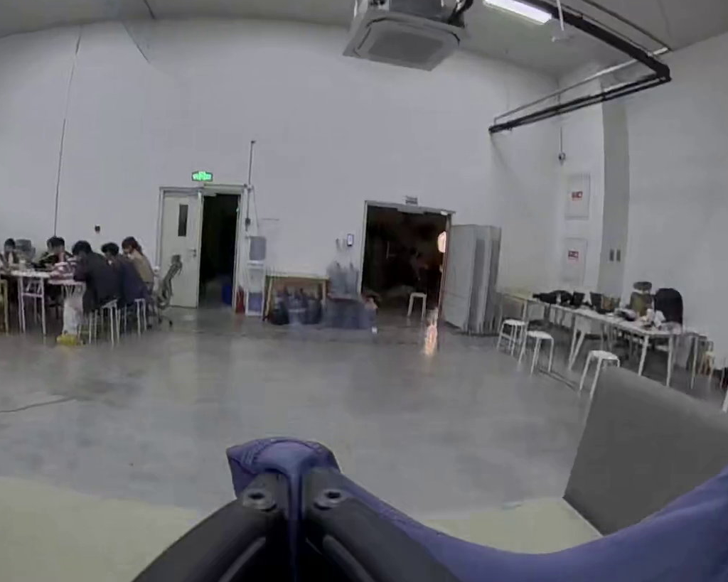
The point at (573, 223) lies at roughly 7.51 m from the camera.
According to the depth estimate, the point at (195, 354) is 4.11 m from the camera.
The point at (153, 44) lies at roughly 5.57 m from the camera.
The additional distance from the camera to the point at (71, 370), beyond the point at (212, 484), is 1.11 m.
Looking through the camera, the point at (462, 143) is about 7.26 m away.
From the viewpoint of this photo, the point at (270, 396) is 3.32 m away.
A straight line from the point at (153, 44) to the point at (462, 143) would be 5.90 m long.
